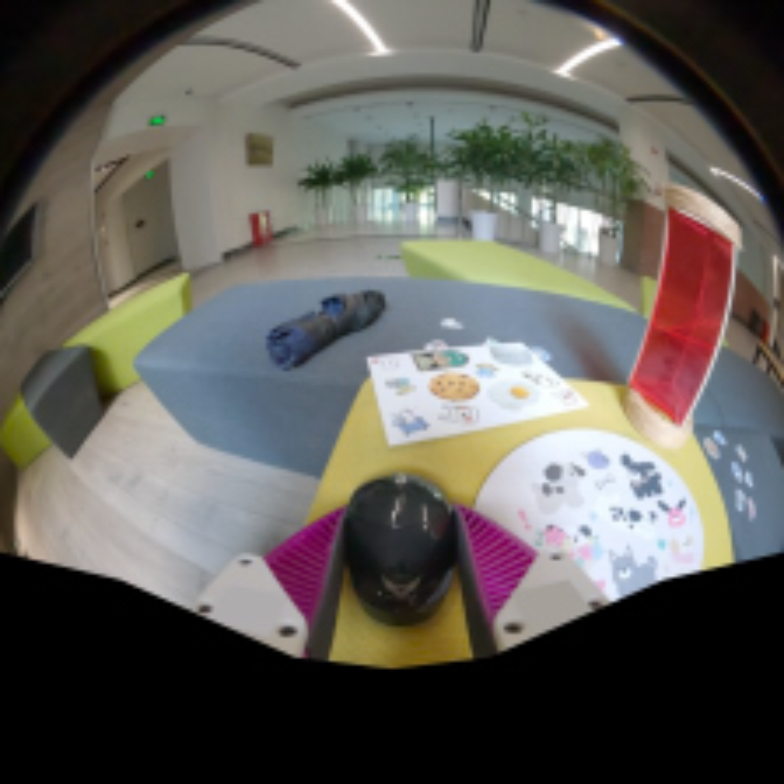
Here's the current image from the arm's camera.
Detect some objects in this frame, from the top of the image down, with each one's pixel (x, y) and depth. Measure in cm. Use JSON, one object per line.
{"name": "green potted plant", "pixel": [481, 155], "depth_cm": 263.8}
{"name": "green potted plant", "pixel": [407, 166], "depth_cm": 451.4}
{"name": "green potted plant", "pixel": [355, 169], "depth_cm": 465.0}
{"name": "green potted plant", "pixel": [558, 169], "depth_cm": 252.8}
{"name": "green potted plant", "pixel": [320, 180], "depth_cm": 484.3}
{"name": "lime green bench", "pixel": [439, 260], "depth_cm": 94.8}
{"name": "dark blue folded umbrella", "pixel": [295, 341], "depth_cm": 41.8}
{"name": "white rectangular sticker sheet", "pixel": [449, 390], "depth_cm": 30.2}

